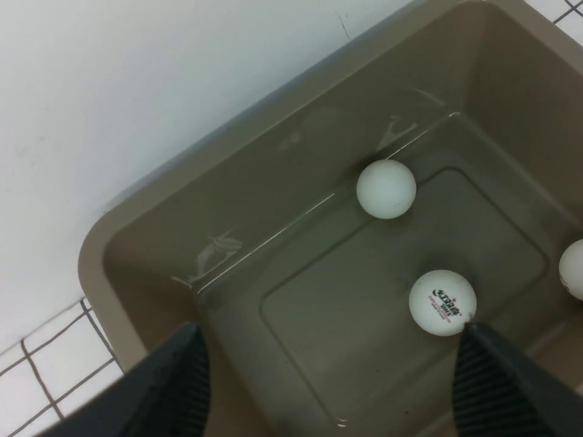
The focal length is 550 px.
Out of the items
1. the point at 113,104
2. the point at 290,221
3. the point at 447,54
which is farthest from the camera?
the point at 290,221

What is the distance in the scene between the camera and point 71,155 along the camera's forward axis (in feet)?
0.94

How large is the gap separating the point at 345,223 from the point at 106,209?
0.16 metres

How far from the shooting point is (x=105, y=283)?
29.6cm

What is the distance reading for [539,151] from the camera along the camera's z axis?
0.36m

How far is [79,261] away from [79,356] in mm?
104

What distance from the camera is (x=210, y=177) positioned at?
12.33 inches

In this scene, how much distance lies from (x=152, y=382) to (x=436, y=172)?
33.3 cm

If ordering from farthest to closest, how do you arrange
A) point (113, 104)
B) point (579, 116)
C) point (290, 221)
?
1. point (290, 221)
2. point (579, 116)
3. point (113, 104)

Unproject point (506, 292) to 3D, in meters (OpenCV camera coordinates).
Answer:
(0.141, 0.049, 0.352)

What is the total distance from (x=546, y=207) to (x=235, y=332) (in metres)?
0.23

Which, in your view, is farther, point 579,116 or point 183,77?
point 579,116

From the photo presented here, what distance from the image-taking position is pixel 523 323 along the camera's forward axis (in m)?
0.34

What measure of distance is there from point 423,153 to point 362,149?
0.05 metres

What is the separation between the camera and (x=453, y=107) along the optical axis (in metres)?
0.41

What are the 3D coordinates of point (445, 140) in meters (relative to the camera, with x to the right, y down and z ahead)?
(0.114, -0.058, 0.401)

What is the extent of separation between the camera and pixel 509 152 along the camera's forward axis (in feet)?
1.27

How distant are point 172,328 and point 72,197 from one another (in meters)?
0.09

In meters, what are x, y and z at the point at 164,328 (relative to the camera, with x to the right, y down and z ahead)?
(-0.072, 0.062, 0.314)

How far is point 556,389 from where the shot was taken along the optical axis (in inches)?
3.32

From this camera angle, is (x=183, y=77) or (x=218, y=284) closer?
(x=183, y=77)

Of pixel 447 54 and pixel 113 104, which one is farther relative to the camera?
pixel 447 54

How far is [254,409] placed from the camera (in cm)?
34.1
